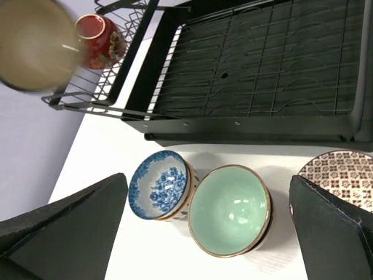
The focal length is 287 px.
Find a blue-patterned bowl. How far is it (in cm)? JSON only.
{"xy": [158, 185], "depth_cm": 51.6}
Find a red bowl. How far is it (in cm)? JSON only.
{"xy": [98, 39], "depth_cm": 55.5}
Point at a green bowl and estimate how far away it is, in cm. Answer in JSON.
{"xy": [230, 209], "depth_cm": 41.6}
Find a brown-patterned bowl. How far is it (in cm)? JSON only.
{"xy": [350, 183], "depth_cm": 35.4}
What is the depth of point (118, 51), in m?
0.59
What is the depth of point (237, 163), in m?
0.49
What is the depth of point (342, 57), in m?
0.43
